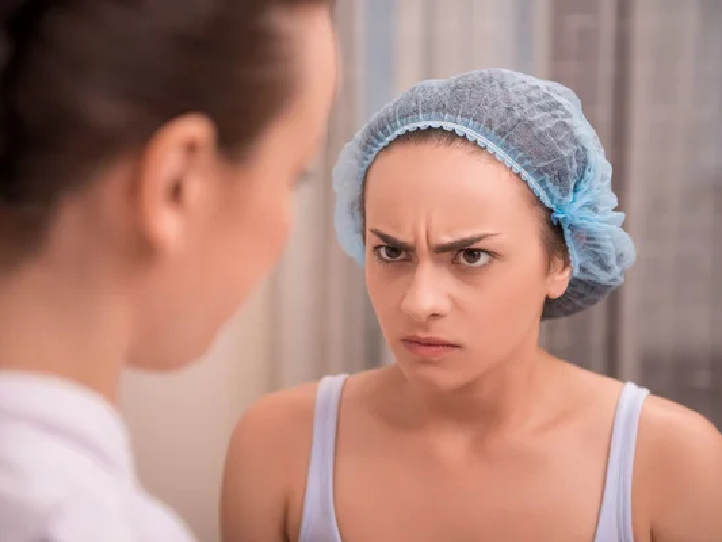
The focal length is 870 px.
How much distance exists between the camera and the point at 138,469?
6.74ft

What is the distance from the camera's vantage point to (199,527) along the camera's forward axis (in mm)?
2007

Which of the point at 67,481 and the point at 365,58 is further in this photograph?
the point at 365,58

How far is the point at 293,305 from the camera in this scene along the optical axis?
2019 millimetres

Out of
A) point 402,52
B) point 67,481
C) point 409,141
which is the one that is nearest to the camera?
point 67,481

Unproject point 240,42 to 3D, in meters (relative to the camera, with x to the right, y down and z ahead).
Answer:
(-0.07, -0.13, 0.49)

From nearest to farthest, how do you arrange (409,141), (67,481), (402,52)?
1. (67,481)
2. (409,141)
3. (402,52)

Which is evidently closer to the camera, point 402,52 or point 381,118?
point 381,118

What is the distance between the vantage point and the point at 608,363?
203 cm

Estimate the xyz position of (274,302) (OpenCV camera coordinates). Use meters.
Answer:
(-0.20, 0.07, 2.02)

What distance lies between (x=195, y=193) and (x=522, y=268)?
587 mm

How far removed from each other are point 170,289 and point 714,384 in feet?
5.95

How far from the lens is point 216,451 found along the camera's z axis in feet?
6.72

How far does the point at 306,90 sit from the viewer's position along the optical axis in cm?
54

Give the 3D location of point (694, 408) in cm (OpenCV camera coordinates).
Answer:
(80, 33, 207)

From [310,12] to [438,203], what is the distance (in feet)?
1.55

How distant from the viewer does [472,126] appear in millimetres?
1012

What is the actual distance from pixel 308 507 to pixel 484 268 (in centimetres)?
39

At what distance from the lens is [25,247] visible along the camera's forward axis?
0.49 metres

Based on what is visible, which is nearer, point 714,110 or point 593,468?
point 593,468

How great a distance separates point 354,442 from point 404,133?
1.37 ft

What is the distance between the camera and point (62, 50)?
1.49 feet

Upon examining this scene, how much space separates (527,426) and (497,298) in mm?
215
